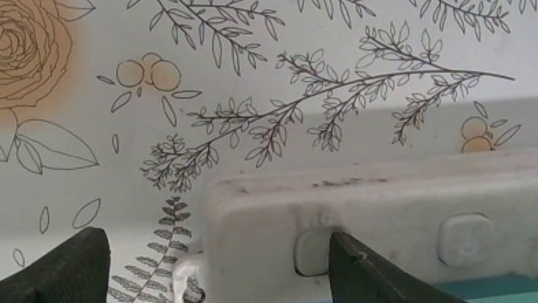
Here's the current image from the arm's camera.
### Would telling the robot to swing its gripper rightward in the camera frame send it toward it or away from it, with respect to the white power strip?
toward it

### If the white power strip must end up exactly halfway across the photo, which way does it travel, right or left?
left

